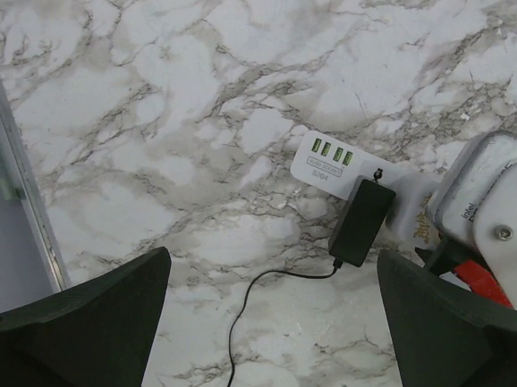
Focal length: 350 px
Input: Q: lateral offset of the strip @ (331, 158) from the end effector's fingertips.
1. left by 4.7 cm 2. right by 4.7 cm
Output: 2
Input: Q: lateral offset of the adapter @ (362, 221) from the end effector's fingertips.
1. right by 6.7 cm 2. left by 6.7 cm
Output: 1
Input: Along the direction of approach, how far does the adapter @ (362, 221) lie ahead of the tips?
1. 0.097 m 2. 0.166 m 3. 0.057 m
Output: 1
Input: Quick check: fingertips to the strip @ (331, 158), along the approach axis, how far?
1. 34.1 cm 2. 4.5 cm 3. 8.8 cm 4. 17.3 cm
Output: 4
